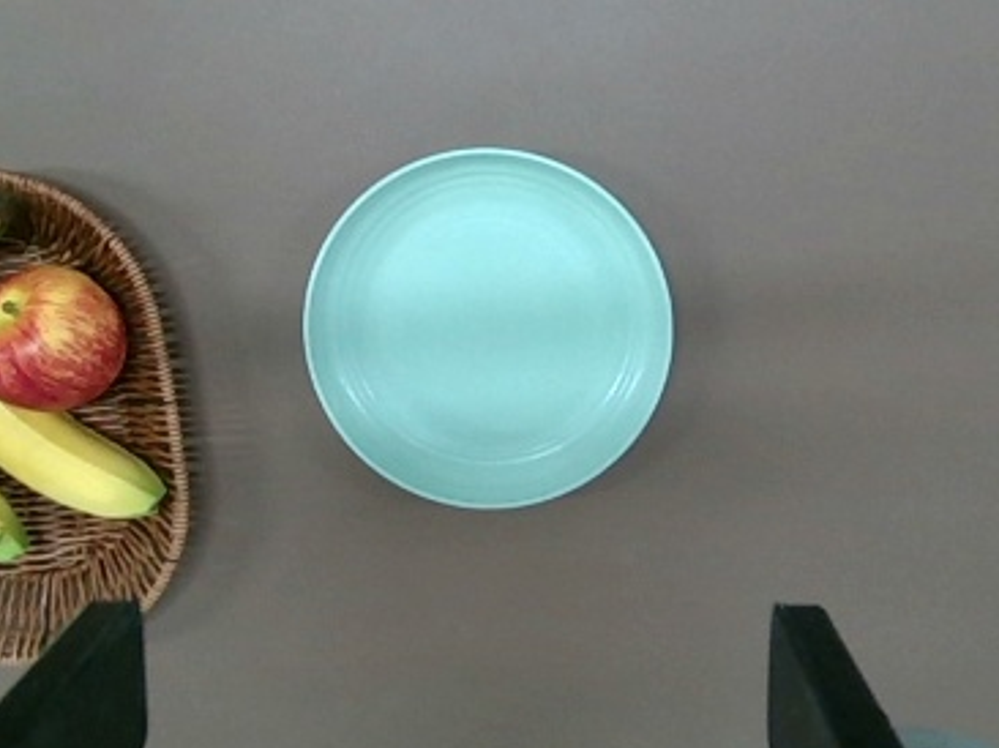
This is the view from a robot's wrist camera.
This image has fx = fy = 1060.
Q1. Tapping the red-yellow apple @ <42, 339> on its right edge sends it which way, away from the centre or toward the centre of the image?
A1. away from the centre

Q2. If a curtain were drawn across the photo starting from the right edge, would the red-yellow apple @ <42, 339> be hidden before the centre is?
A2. no

